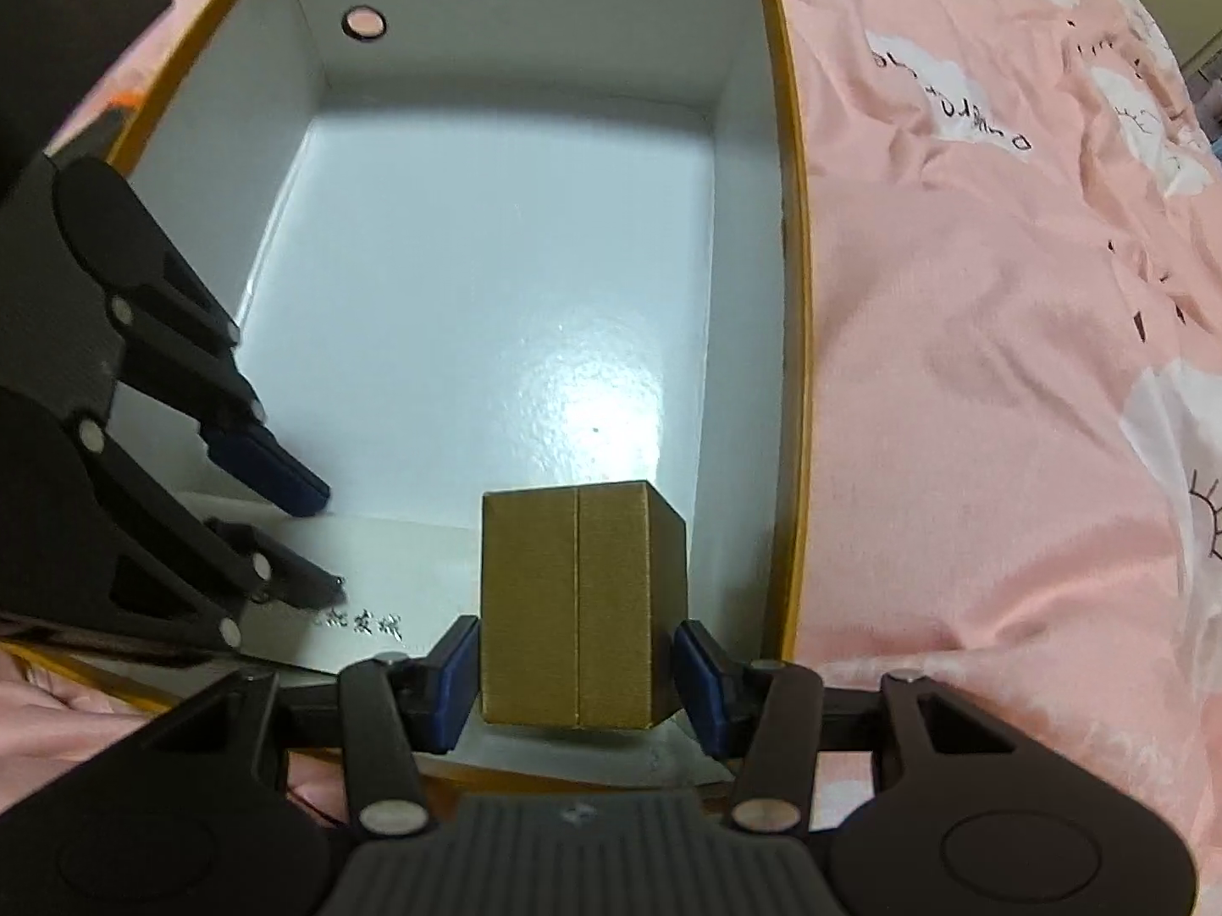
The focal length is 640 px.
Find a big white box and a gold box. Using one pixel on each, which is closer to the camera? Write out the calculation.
Big white box: pixel (508, 84), depth ≈ 28.5 cm
Gold box: pixel (580, 604), depth ≈ 12.7 cm
Depths: 12.7 < 28.5
Answer: gold box
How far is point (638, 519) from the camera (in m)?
0.128
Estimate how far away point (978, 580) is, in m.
0.172
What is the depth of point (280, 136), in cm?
25.2
